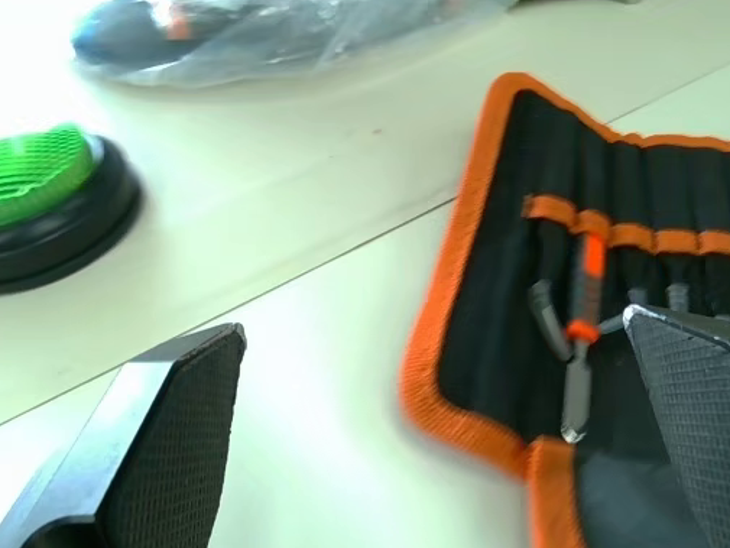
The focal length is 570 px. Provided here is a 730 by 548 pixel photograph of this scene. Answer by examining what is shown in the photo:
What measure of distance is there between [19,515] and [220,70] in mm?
263

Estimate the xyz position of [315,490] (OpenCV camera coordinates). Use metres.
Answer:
(-0.013, 0.059, 0.154)

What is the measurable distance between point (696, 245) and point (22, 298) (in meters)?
0.25

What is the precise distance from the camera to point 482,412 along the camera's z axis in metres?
0.15

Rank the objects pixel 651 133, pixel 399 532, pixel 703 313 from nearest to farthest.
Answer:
pixel 399 532
pixel 703 313
pixel 651 133

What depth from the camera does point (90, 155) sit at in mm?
226

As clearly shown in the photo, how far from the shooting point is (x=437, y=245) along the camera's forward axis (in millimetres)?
217

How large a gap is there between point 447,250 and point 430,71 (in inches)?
6.18

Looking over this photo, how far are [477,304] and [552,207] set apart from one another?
0.179 ft

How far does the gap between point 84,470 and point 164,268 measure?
0.17 meters

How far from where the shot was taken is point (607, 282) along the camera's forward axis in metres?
0.19

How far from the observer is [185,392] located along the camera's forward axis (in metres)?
0.08

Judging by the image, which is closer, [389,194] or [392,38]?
[389,194]

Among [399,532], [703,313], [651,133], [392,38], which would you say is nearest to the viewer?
[399,532]

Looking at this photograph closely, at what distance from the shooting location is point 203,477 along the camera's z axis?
0.08m

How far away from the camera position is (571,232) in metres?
0.20

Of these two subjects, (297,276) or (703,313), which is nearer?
(703,313)

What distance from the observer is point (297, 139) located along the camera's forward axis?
0.919 ft

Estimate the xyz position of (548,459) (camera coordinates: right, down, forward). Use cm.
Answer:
(4.8, 4.8, 14.6)

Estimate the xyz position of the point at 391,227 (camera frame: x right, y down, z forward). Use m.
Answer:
(0.010, -0.018, 0.227)

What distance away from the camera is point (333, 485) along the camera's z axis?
0.15 metres

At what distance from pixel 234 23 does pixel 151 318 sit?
6.34 inches

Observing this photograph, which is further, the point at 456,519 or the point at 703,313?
the point at 703,313
